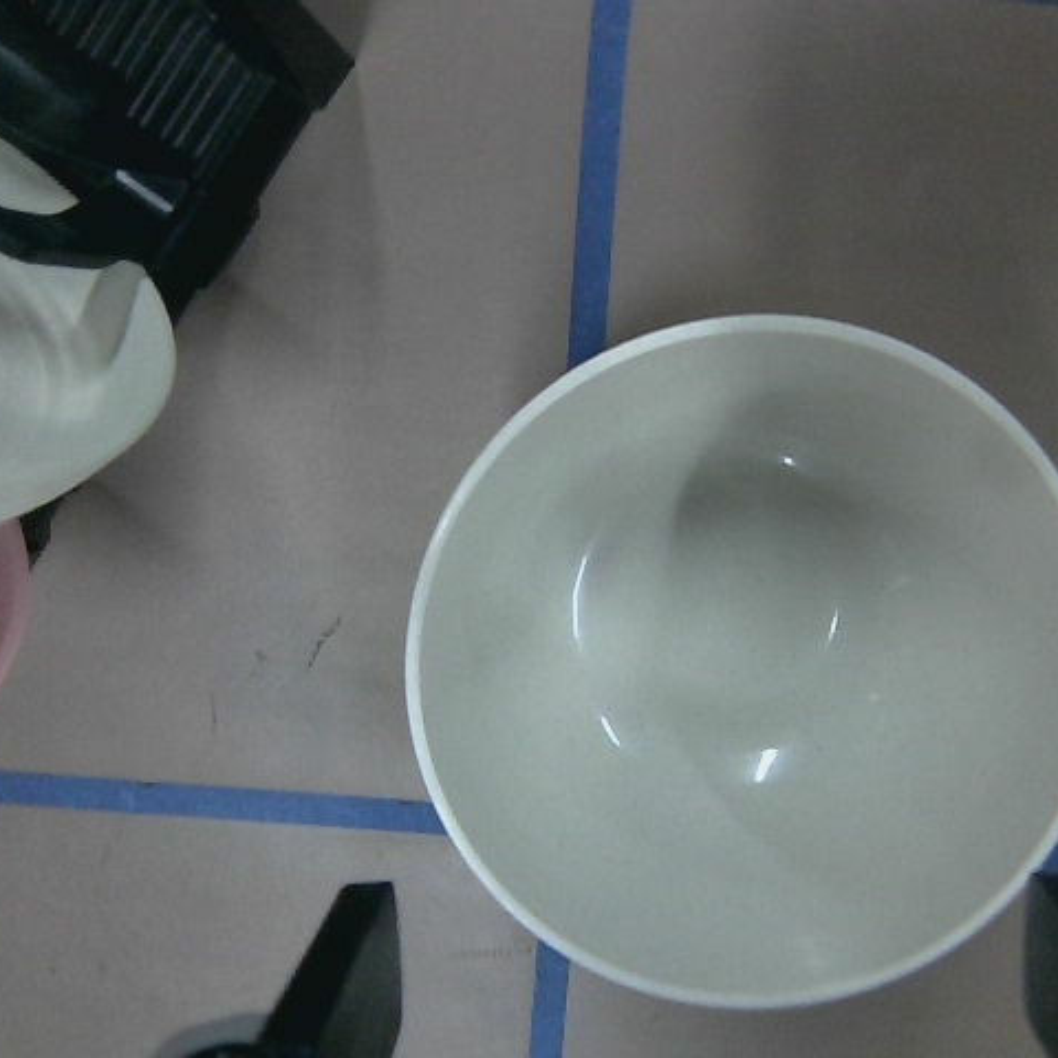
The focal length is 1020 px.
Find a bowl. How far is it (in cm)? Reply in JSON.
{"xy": [759, 660], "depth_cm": 27.8}
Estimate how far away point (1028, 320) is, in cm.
26.5
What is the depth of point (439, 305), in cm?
26.3
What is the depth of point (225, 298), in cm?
26.2
